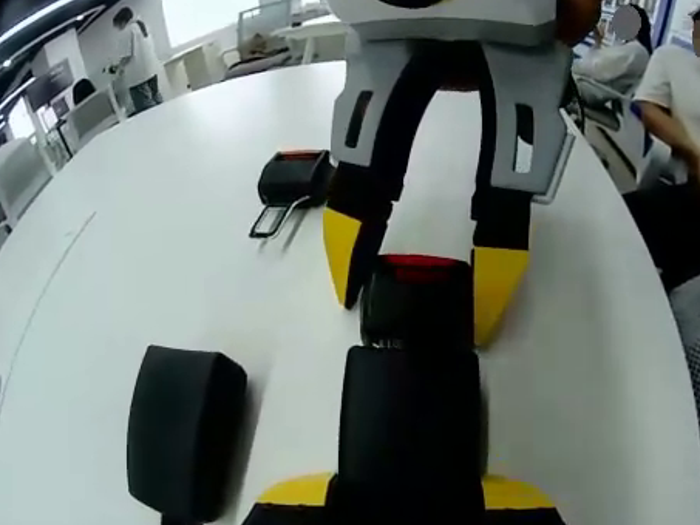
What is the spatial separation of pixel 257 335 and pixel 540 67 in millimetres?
181

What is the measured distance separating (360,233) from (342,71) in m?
0.477

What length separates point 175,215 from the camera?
26.3cm

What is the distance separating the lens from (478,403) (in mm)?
104

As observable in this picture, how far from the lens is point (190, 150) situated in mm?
361

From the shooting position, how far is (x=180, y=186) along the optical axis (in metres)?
0.299

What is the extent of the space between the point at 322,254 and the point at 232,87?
0.552 m

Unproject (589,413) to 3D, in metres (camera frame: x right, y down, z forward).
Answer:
(0.113, 0.068, 0.112)

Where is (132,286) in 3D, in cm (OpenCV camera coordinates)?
(-17.0, 0.9, 21.3)

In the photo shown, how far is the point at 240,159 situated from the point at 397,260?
23.2 centimetres

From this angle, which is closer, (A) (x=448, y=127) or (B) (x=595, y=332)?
(B) (x=595, y=332)

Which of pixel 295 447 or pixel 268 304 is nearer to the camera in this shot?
pixel 295 447

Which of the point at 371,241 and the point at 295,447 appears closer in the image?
the point at 295,447

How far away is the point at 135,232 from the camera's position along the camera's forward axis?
0.262 meters

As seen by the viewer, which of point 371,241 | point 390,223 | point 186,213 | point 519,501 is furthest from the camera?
point 186,213

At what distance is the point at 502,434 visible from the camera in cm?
11.5

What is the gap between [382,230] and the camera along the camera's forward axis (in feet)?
0.537

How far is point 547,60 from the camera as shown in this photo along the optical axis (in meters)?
0.092

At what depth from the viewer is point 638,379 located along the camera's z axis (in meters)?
0.116

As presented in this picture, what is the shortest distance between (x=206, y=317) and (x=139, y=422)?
3.09 inches

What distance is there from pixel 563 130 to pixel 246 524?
0.167 meters

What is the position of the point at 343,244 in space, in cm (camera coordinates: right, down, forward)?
(-0.3, -0.9, 15.7)

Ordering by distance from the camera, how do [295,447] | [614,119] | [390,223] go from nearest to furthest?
[295,447] < [390,223] < [614,119]
